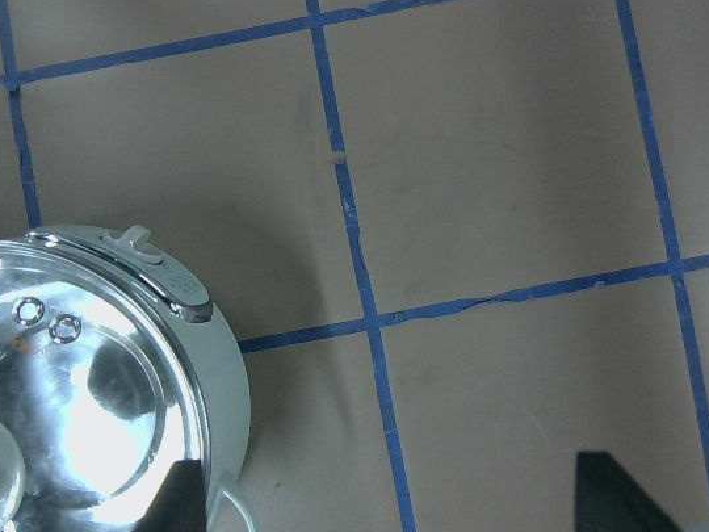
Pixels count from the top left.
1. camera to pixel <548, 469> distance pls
472 millimetres
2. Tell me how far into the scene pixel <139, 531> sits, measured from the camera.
114 millimetres
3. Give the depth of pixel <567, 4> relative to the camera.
466 millimetres
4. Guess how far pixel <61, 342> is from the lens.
426 millimetres
